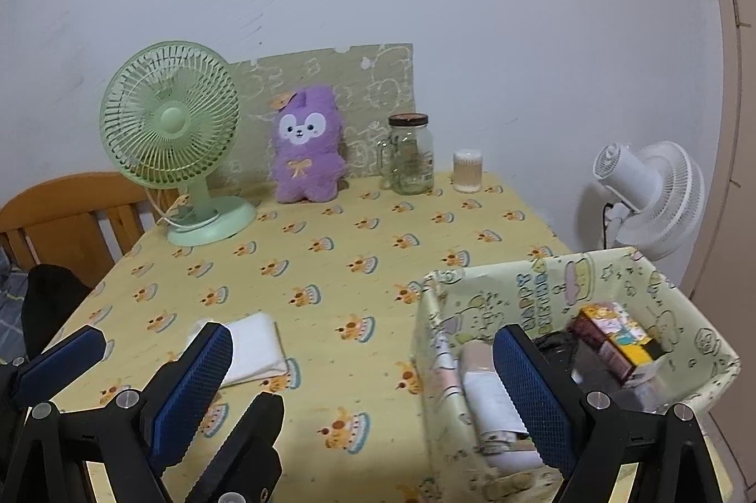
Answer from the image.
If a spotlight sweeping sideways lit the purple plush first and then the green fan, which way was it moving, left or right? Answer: left
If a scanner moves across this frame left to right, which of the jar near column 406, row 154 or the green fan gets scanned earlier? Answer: the green fan
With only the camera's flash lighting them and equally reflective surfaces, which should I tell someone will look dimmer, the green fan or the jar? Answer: the jar
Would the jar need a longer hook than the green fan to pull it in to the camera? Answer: yes
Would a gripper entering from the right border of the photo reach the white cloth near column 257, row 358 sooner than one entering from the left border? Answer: no
